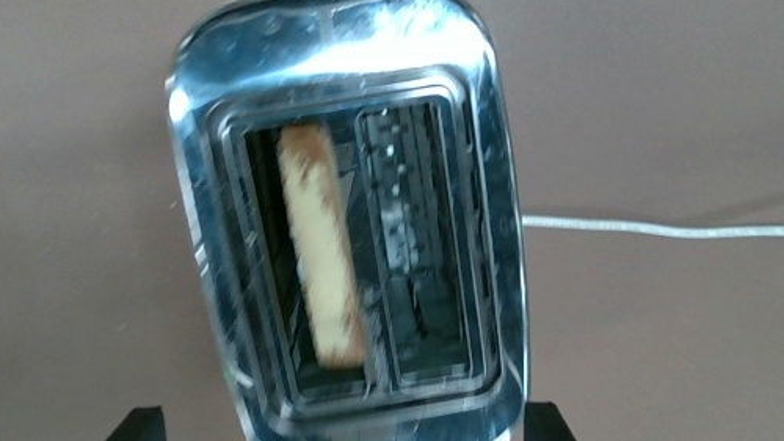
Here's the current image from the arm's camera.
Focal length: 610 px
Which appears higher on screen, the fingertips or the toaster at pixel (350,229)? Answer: The toaster at pixel (350,229).
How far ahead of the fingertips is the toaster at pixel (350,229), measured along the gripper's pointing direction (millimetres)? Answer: 127 mm.
